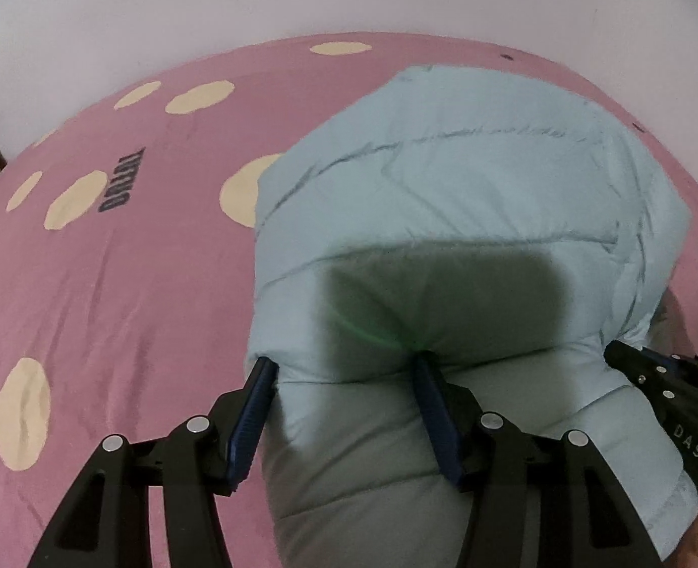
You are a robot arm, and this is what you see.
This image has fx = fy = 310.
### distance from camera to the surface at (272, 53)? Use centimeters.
43 centimeters

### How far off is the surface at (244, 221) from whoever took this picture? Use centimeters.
21 centimeters

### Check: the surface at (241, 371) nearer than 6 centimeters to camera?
no

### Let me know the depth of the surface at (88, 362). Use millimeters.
145 millimeters

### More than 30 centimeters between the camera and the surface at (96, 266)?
no

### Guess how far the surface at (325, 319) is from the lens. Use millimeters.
105 millimeters

